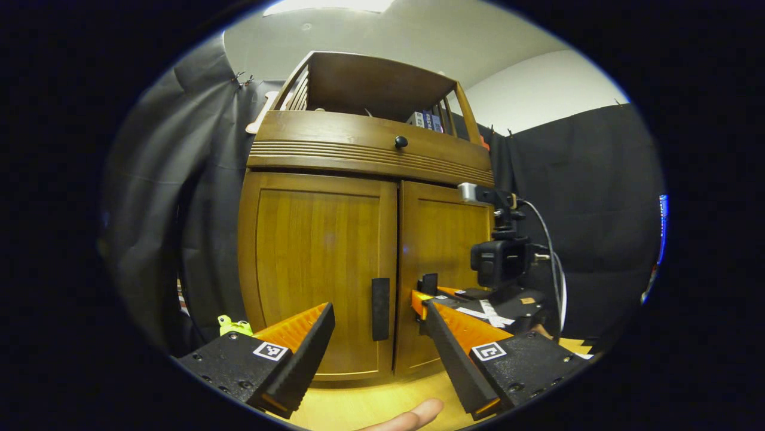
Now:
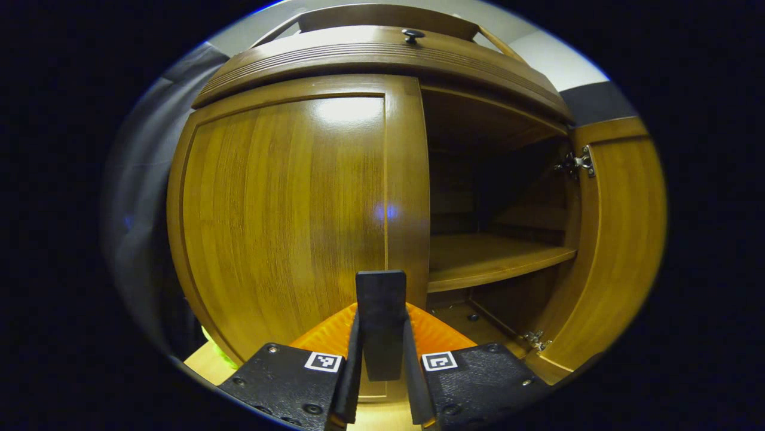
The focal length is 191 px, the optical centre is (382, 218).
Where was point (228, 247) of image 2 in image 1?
[297, 270]
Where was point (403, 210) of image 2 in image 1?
[384, 254]
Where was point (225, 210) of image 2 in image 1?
[296, 251]
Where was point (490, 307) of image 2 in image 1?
hidden
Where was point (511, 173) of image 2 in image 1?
hidden
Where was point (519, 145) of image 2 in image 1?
hidden
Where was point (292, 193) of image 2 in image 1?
[337, 245]
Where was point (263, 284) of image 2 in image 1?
[317, 289]
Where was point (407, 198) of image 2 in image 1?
[386, 249]
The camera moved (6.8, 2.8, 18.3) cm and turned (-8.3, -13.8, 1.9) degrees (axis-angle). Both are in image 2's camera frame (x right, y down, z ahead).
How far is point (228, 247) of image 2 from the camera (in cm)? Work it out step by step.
In image 1: (297, 270)
Lens distortion: too large to triangulate
Depth by eye ≈ 12.1 cm
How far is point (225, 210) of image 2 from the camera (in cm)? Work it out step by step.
In image 1: (296, 251)
Lens distortion: too large to triangulate
Depth by eye ≈ 11.9 cm
